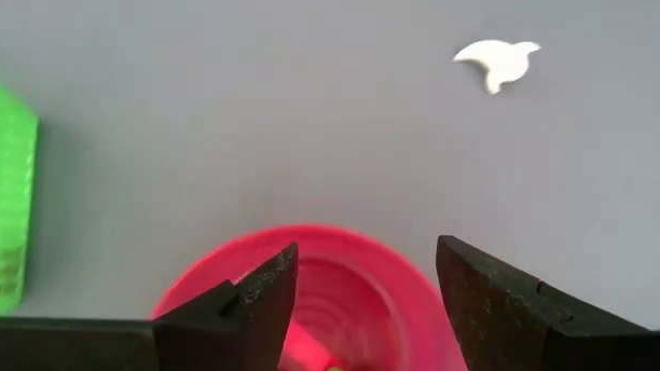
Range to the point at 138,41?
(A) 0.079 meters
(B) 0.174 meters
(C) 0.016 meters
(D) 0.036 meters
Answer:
B
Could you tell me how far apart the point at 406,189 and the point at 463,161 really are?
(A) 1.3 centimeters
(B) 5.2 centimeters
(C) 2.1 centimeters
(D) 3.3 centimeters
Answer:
D
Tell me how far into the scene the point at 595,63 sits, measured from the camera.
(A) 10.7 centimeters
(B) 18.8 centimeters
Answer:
B
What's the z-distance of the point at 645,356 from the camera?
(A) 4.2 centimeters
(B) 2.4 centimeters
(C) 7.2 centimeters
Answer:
A
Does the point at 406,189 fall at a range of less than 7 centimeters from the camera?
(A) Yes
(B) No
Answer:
B
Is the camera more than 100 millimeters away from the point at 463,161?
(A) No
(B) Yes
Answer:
B
